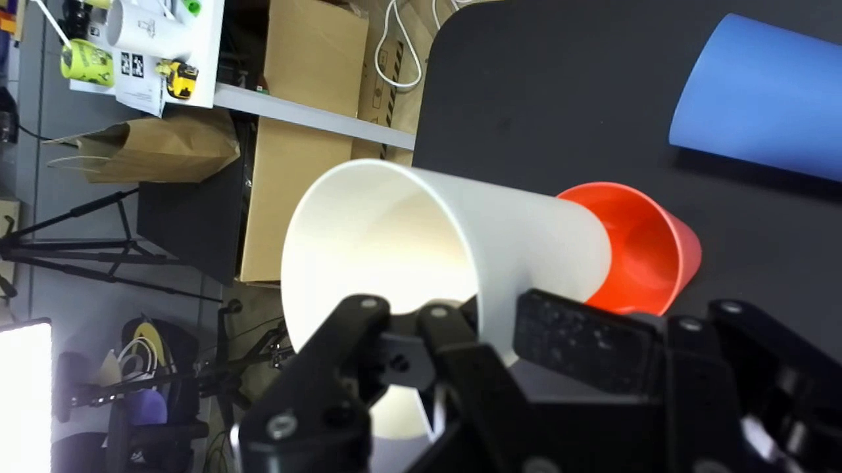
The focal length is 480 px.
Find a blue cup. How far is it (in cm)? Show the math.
Pixel: (763, 106)
Edge pixels: (754, 163), (783, 29)
Apparent span = √((783 - 754)² + (163 - 29)²) = 137 px
True span ≈ 8.1 cm
Distance from the camera = focal length × true span / apparent span = 480 × 8.1 / 137 = 28.4 cm
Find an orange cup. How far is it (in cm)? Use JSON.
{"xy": [658, 263], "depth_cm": 37.7}
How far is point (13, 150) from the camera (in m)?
1.591
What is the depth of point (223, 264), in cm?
132.6
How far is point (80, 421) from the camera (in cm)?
181.6
